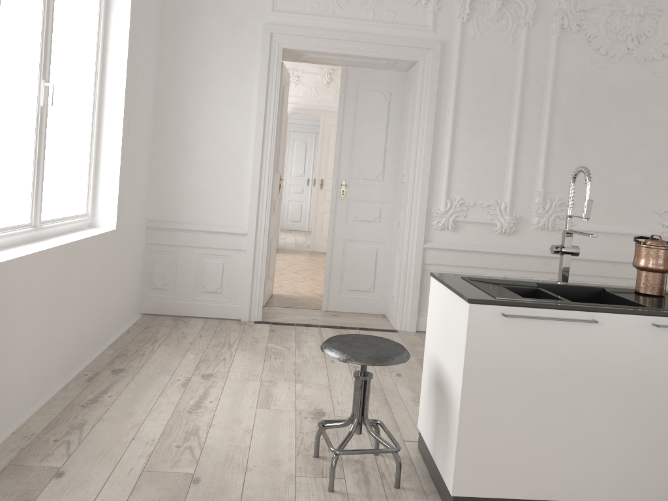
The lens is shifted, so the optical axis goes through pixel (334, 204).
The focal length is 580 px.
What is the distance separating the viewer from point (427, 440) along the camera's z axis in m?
2.68

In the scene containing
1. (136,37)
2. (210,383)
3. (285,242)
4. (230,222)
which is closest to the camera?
(210,383)

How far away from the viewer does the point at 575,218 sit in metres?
5.28

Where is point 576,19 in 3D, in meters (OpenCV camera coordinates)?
(2.18, -1.65, 5.17)

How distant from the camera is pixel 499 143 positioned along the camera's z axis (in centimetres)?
520

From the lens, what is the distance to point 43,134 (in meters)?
3.21

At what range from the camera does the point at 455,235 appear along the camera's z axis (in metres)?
5.21

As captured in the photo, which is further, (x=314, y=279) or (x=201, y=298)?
(x=314, y=279)

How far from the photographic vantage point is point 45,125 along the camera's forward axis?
321 cm

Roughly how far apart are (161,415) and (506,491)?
1745mm

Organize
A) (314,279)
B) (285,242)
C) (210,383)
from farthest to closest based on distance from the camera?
(285,242), (314,279), (210,383)

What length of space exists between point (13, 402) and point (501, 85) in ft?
14.3

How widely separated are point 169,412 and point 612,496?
2126 mm

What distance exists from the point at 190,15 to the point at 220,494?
392cm

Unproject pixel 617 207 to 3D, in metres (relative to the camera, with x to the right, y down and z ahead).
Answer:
(2.60, 0.03, 5.30)

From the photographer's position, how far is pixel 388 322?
5.47 m

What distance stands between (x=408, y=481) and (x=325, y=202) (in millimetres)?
7906

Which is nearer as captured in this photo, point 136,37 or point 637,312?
point 637,312

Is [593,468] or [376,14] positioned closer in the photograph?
[593,468]

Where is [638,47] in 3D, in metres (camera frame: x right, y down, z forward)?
(2.76, -1.42, 5.23)

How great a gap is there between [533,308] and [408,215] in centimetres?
294

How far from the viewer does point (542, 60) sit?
5187mm

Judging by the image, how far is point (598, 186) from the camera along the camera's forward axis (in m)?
5.28
